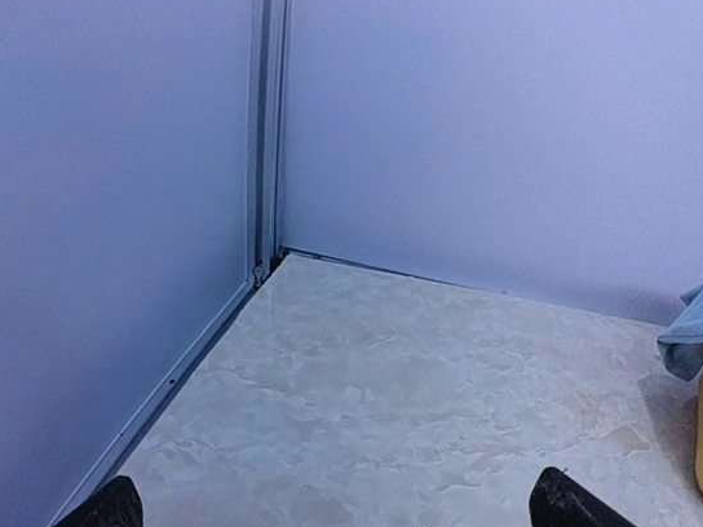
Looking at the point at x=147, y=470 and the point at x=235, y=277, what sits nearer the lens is the point at x=147, y=470.
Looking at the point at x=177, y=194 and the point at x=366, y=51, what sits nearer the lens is the point at x=177, y=194.
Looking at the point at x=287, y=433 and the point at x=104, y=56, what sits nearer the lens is the point at x=104, y=56.
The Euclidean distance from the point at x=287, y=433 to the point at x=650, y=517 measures 0.249 metres.
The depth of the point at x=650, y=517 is 0.219 metres.
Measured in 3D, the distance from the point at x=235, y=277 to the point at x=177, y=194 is 0.146 metres.
